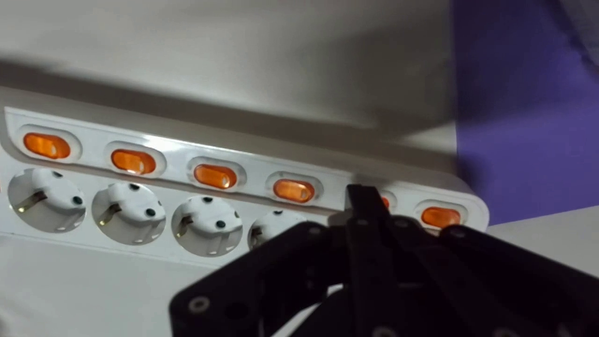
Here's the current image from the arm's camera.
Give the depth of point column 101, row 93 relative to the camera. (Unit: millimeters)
197mm
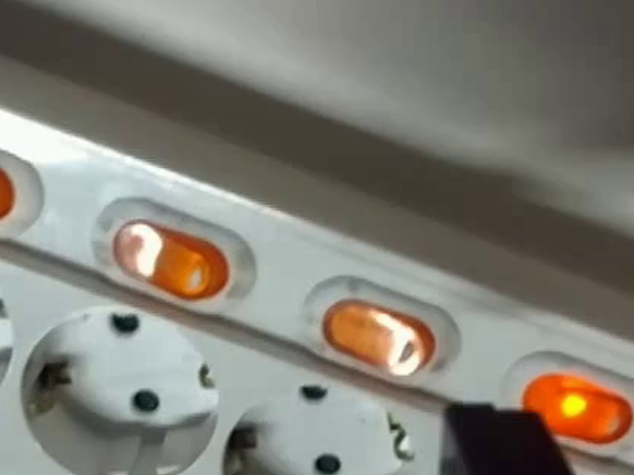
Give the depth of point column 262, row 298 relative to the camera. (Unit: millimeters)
215mm
